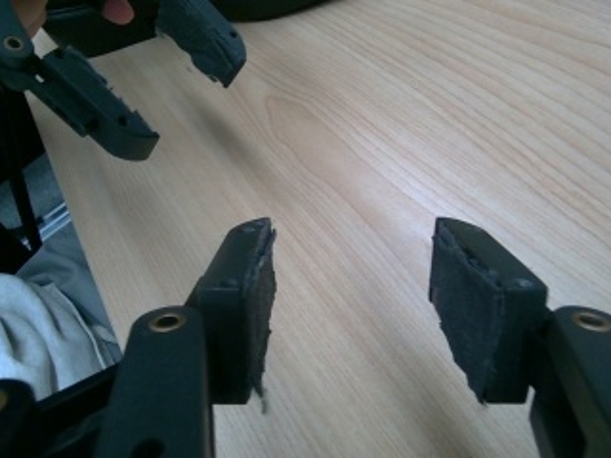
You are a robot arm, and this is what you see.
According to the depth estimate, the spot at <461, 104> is 19.1 cm from the camera.
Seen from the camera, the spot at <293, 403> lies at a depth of 15.0 cm.
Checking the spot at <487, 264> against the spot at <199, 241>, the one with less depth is the spot at <487, 264>.
